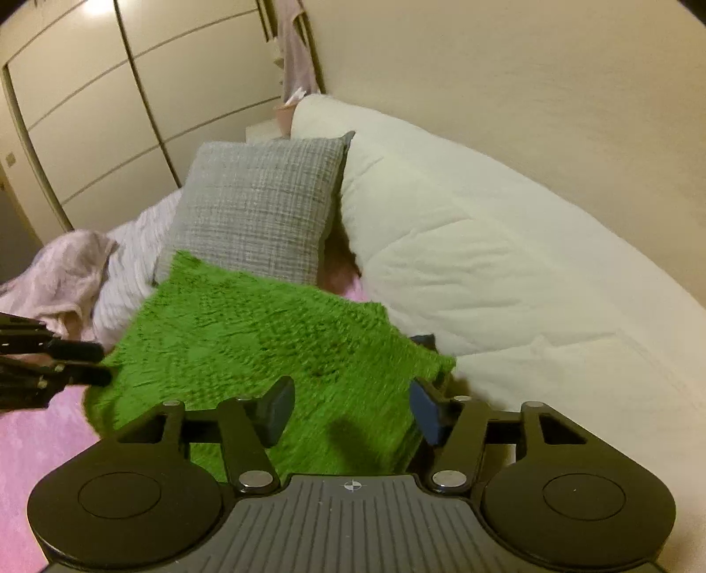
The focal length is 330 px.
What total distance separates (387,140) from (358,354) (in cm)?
48.6

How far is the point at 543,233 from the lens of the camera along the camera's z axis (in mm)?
291

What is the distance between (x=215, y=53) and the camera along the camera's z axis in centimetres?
136.8

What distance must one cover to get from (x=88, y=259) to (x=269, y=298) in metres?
0.89

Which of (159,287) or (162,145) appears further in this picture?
(162,145)

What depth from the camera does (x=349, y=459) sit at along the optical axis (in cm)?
17.1

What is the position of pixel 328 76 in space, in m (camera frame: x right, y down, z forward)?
(-0.103, -0.869, 1.014)

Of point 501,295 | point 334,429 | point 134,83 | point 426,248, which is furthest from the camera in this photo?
point 134,83

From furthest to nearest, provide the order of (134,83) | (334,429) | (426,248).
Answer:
(134,83)
(426,248)
(334,429)

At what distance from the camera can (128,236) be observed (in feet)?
3.07

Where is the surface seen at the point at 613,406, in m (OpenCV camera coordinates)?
(0.202, 0.079, 0.189)

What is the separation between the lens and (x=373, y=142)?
0.57 metres

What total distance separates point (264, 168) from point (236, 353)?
0.52 meters

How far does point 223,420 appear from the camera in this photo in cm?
7.9

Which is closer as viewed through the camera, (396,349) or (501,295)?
(396,349)

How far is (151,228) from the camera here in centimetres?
86.9

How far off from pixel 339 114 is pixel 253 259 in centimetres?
46.3

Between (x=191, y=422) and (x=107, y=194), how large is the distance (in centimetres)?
224.7

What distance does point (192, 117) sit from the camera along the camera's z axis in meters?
1.57

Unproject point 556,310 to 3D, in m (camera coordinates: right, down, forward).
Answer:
(0.174, 0.003, 0.247)

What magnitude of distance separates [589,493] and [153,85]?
2210 millimetres

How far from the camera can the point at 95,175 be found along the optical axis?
1.43 meters

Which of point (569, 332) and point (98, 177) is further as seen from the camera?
point (98, 177)
